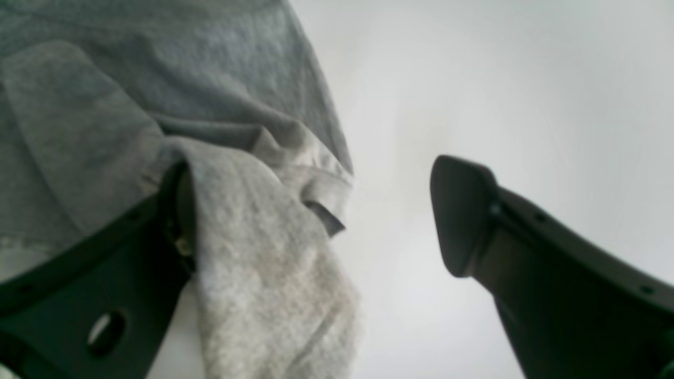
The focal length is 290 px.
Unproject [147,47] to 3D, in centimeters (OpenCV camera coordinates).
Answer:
(-12.9, -9.7, 19.4)

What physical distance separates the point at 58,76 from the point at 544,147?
362mm

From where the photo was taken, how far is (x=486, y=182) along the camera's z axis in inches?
2.93

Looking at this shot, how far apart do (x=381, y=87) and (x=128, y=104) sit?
0.18 meters

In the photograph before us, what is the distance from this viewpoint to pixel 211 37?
20.2 centimetres

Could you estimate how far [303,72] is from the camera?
21.3 cm

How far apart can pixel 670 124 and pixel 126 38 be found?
0.46 meters

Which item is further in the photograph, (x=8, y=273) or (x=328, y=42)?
(x=328, y=42)

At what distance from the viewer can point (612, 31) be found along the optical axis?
262 millimetres

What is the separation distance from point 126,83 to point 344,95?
150 mm

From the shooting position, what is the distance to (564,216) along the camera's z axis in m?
0.24

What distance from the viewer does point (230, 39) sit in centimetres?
20.4

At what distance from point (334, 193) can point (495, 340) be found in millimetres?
171

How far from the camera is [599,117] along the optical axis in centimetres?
25.2

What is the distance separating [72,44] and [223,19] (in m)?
0.10

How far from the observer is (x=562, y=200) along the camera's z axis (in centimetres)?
24.0

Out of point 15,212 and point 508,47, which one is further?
point 508,47

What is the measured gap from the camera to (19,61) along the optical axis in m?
0.18

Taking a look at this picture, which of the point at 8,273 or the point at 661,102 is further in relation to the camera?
the point at 661,102

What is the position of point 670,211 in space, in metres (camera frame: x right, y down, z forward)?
(0.304, 0.020, 0.258)

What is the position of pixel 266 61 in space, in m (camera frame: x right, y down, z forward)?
(-0.052, -0.093, 0.209)
